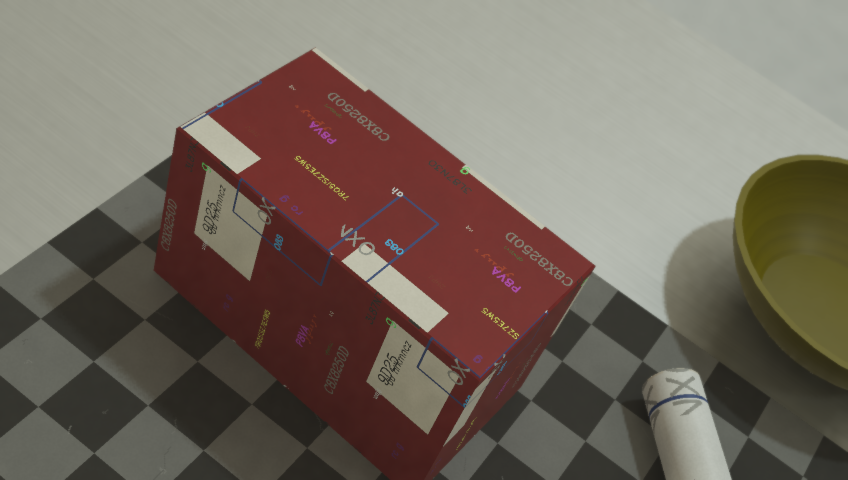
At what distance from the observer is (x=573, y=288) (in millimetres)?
350

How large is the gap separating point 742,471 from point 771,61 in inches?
57.76

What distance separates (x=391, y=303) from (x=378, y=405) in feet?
0.143

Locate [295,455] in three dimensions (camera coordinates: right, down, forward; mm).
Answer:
(-41, 68, 370)

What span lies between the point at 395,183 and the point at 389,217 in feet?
0.047

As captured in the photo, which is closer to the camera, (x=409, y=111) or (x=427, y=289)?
(x=427, y=289)

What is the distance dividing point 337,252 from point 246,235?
3.6 cm

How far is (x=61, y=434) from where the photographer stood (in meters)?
0.353

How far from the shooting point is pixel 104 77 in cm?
45.2

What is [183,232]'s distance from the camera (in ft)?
1.229

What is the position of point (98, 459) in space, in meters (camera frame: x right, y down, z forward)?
(-0.098, 0.066, 0.351)

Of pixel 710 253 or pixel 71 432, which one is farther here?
pixel 710 253

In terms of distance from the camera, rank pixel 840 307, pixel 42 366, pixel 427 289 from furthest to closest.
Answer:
pixel 840 307 > pixel 42 366 > pixel 427 289

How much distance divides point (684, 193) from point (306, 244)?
0.221 m

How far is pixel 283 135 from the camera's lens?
1.169ft

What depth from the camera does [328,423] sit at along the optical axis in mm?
379

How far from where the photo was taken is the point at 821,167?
483 mm

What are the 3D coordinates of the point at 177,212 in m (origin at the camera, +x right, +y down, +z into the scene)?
(-0.078, -0.009, 0.371)

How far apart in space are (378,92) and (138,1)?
106 mm

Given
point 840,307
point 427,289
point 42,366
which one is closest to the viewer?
point 427,289

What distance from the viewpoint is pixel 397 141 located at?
1.208ft

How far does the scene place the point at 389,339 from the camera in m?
0.335
